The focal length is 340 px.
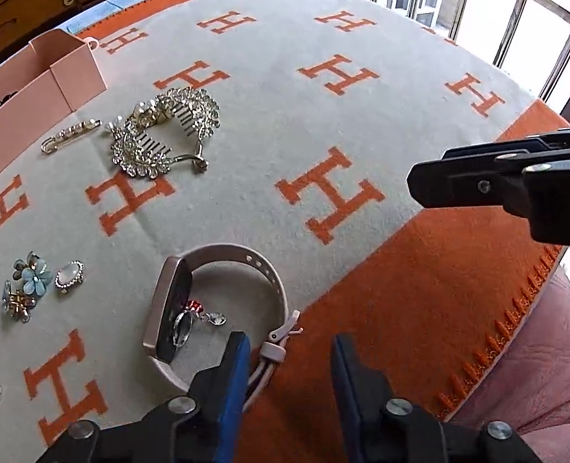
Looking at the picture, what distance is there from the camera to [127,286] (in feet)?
0.50

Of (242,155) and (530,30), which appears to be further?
(530,30)

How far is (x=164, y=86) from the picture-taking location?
0.769ft

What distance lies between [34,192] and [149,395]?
0.17 metres

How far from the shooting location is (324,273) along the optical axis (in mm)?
153

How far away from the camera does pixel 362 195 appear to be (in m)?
0.17

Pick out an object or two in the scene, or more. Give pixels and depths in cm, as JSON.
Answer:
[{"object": "watch", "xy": [167, 309], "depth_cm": 12.4}]

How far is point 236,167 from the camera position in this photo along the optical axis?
187mm

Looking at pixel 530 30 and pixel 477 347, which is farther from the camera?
pixel 530 30

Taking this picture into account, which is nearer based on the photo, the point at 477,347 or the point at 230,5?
the point at 477,347

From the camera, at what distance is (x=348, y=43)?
0.26 meters

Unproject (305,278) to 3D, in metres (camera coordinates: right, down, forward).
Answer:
(0.009, 0.021, 0.152)

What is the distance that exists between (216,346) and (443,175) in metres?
0.12

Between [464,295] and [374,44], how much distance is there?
23.5 cm

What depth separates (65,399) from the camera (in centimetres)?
12.1

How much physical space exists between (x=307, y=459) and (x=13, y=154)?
29.4cm

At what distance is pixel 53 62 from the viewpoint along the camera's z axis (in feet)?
0.88

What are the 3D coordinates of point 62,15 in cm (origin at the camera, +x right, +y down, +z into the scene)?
(-70.5, -71.5, 74.0)
